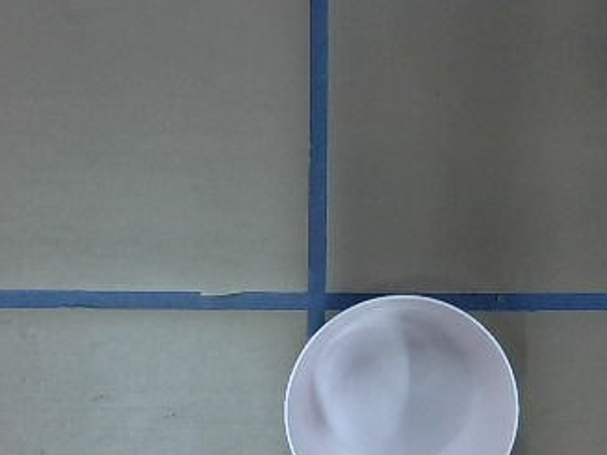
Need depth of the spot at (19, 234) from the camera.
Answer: Depth: 47.5 centimeters.
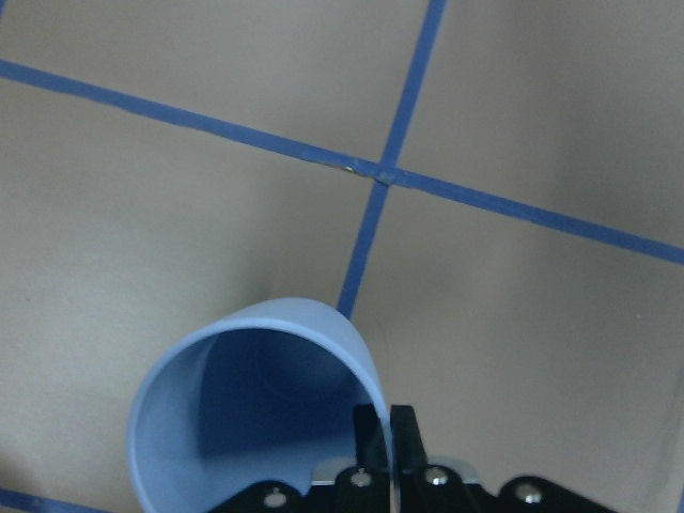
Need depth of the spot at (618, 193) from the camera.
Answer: Depth: 30.3 centimeters.
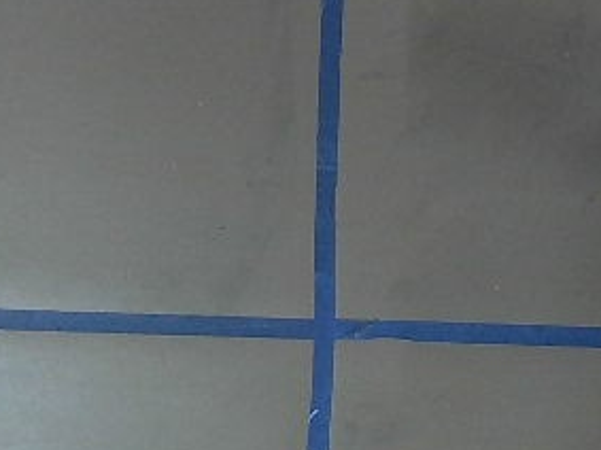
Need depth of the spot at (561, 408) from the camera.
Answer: Depth: 46.9 centimeters.
